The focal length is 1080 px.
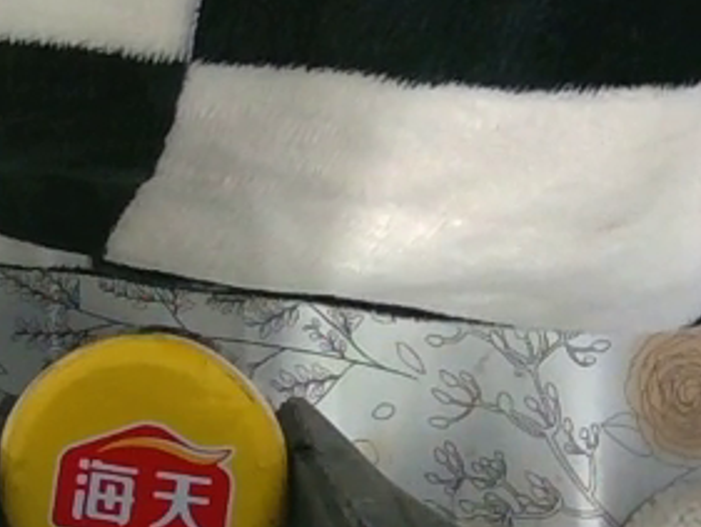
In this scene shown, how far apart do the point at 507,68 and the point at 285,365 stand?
0.150 meters

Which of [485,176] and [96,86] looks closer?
[96,86]

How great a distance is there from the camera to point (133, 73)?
17.2 centimetres

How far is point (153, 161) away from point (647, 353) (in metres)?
0.177

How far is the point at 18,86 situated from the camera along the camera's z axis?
0.569 ft

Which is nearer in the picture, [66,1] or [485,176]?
[66,1]

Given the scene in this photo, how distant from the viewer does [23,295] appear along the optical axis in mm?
299

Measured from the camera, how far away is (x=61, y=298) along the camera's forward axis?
301 millimetres

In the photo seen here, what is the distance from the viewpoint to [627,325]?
0.294 metres

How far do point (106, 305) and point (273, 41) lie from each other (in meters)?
0.154

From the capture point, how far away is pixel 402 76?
17.8 cm

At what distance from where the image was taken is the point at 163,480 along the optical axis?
0.115 m

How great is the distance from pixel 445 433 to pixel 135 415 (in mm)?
207

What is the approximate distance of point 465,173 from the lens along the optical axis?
20.2 centimetres

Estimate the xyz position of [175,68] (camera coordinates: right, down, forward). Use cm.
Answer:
(-2.8, -3.1, 17.2)

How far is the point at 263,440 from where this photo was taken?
0.119 metres

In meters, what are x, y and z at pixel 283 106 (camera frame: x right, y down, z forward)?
(-0.012, -0.026, 0.183)

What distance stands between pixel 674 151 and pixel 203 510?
12.8cm

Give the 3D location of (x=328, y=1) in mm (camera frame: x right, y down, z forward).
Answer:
(-4, -39, 162)

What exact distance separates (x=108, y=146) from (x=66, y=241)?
7.0 centimetres
